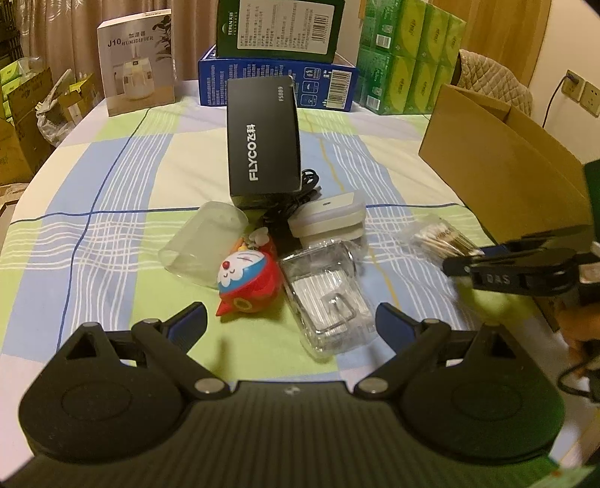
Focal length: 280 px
For the spot at (182, 26) versus the spot at (141, 38), the deeper object is the spot at (182, 26).
For the spot at (412, 106) versus the spot at (185, 38), the deeper object is the spot at (185, 38).
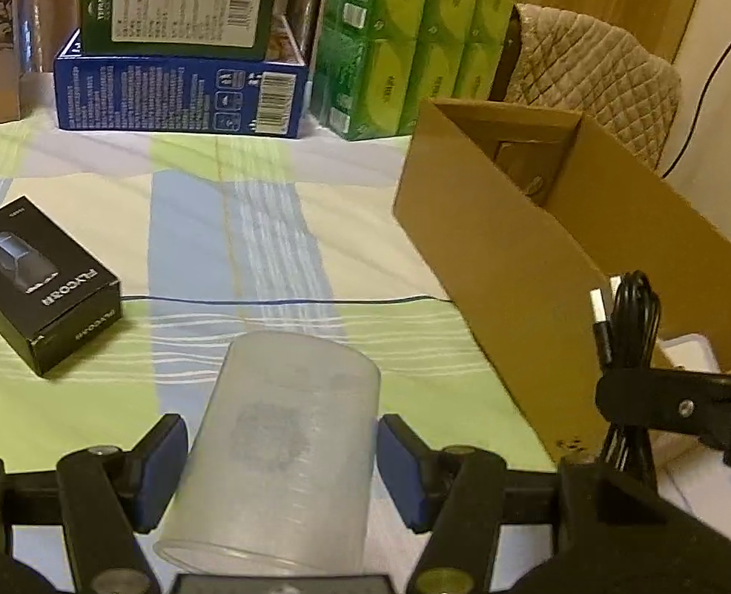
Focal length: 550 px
For the spot at (380, 99) versus the spot at (406, 379), the deeper object is the spot at (380, 99).
For the spot at (547, 141) versus the spot at (465, 172), the deeper object is the spot at (547, 141).
